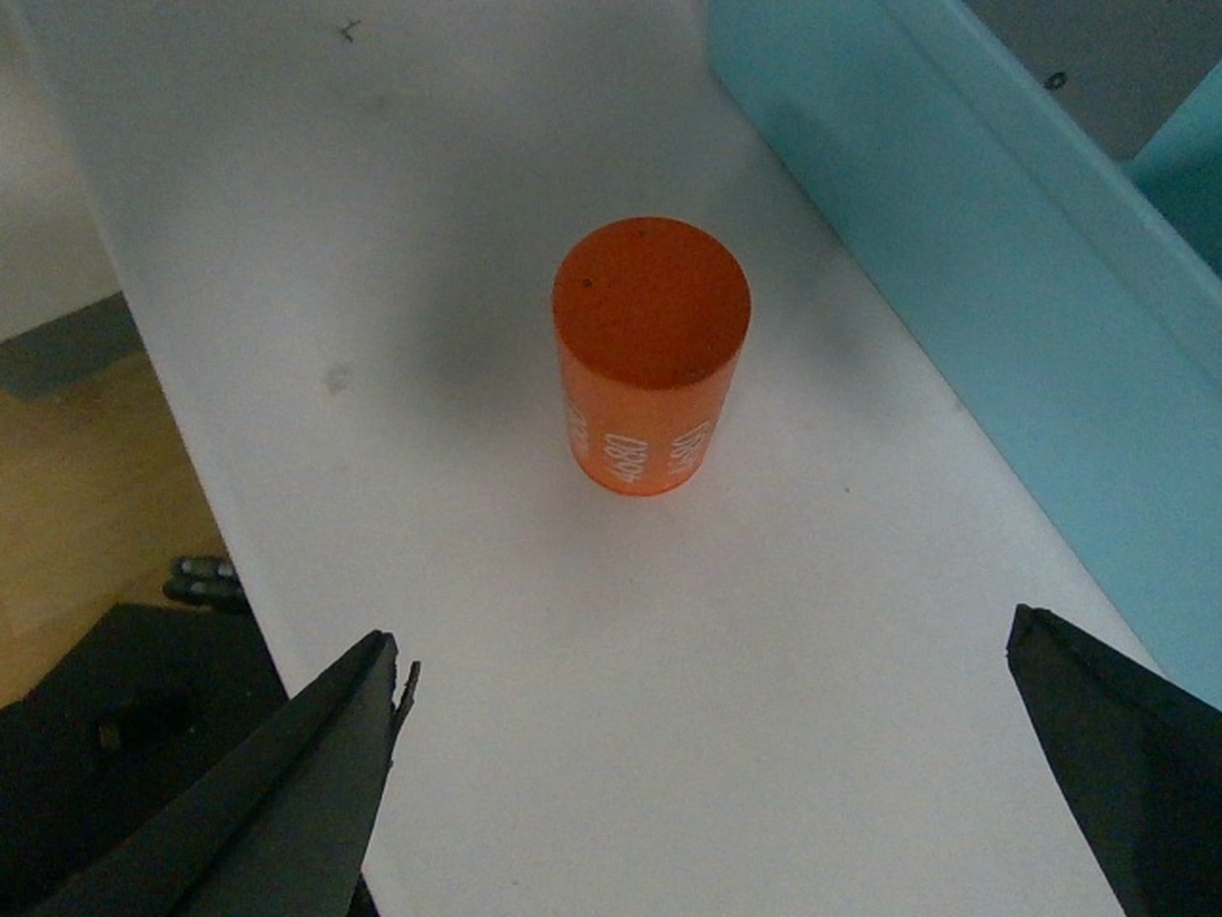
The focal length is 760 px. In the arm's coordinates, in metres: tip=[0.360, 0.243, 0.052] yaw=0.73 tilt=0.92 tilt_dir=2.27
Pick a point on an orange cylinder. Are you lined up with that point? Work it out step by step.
Orange cylinder: pixel (652, 297)
Going straight down, the gripper lands at: (613, 719)
Offset right in the image ≈ 0.002 m
Offset up in the image ≈ 0.084 m
Image right, in the arm's axes = (cos(yaw), sin(yaw)) = (cos(0.73), sin(0.73)) = (0.745, 0.667)
Image up, in the arm's axes = (-sin(yaw), cos(yaw)) = (-0.667, 0.745)
Move = offset right × image right + offset up × image up = 0.002 × (0.745, 0.667) + 0.084 × (-0.667, 0.745) = (-0.055, 0.064) m
New position = tip + move = (0.360, 0.243) + (-0.055, 0.064) = (0.305, 0.307) m
Distance to move = √((-0.055)² + 0.064²) = 0.084 m
Lined up (within 0.02 m)? 0.084 ≥ 0.02, so no
